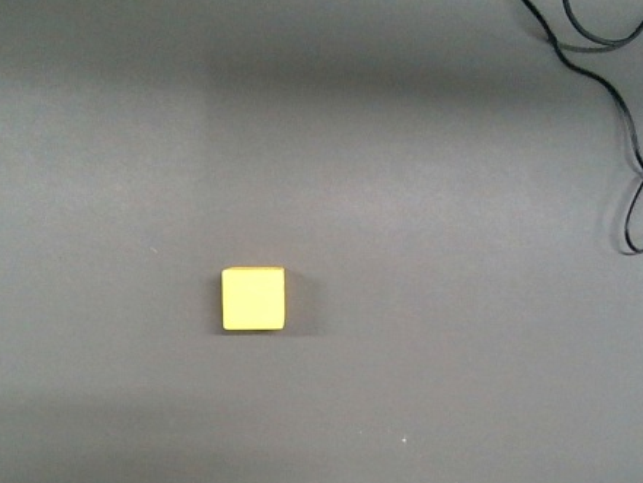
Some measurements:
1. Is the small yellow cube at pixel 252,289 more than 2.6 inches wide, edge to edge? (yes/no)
no
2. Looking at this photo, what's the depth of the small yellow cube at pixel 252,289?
The small yellow cube at pixel 252,289 sits about 18.2 inches away.
